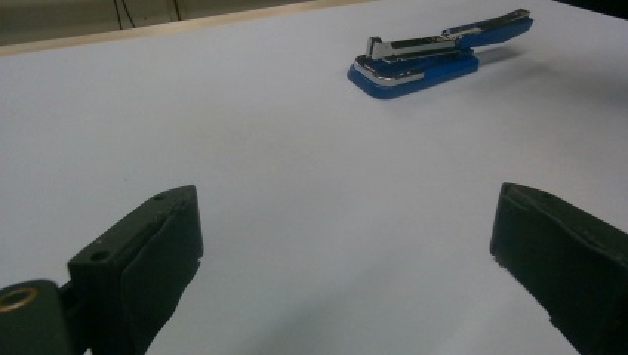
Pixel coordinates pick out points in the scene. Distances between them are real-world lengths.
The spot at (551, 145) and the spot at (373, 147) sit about 14 centimeters from each other.
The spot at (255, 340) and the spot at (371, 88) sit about 22 centimeters from each other.
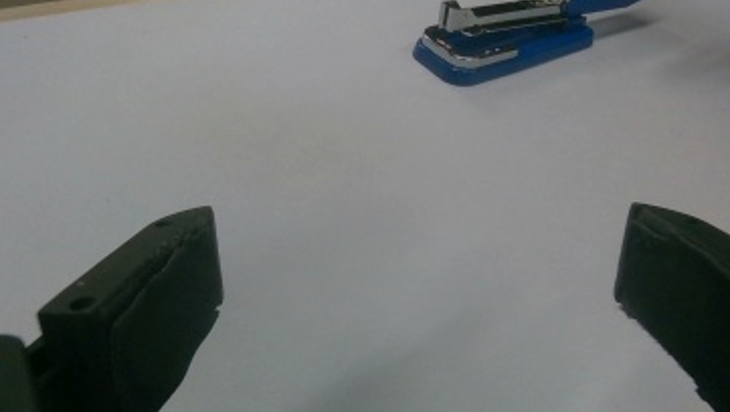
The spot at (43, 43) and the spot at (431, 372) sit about 33 centimeters from each other.
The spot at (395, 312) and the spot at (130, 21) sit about 30 centimeters from each other.
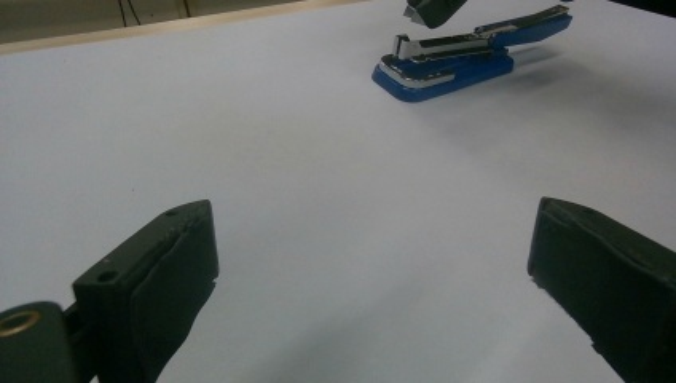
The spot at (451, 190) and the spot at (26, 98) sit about 31 centimeters from each other.
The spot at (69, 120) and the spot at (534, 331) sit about 31 centimeters from each other.
